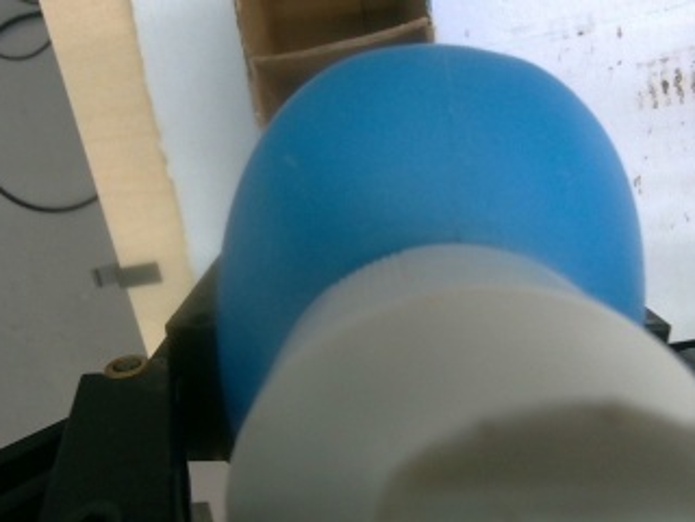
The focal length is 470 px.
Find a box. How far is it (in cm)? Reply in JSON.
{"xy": [300, 33], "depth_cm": 39.2}
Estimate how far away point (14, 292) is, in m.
1.188
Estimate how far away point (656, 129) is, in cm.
40.6
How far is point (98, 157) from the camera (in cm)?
44.8
